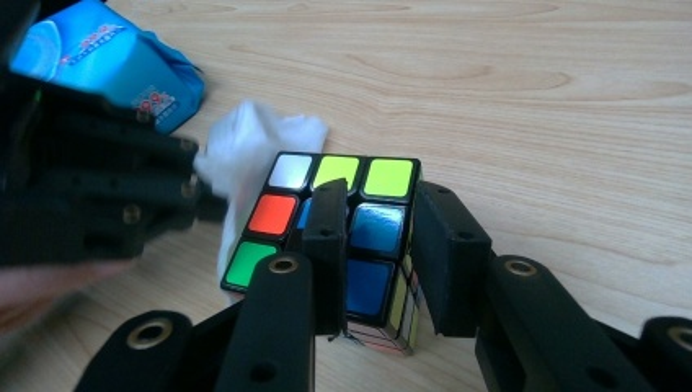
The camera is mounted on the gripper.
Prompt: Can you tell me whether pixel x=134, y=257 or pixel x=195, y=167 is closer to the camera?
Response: pixel x=134, y=257

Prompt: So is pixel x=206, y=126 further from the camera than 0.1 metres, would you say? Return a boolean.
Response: True

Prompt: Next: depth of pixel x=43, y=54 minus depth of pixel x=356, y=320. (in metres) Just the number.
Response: 0.14

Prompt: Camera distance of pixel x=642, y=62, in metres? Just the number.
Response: 0.18

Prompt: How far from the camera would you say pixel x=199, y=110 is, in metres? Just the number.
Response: 0.27

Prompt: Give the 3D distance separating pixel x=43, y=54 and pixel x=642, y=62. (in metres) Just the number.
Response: 0.35

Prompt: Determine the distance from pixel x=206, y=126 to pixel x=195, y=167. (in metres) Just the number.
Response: 0.12

